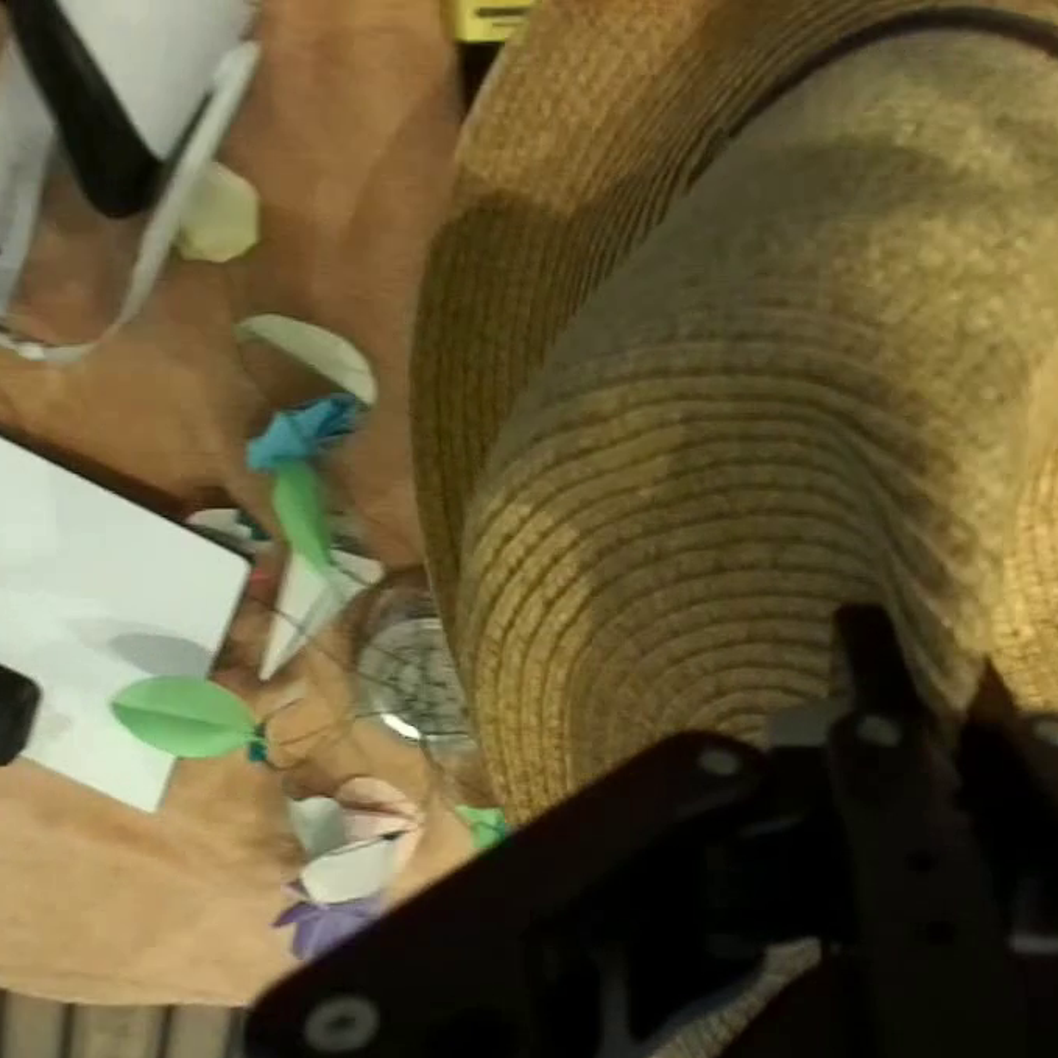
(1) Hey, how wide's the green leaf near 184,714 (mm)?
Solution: Something like 38mm.
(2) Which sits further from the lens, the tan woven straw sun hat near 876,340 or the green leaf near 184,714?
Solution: The green leaf is the more distant one.
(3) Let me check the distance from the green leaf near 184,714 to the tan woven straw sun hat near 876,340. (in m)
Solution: Best guess: 0.465m.
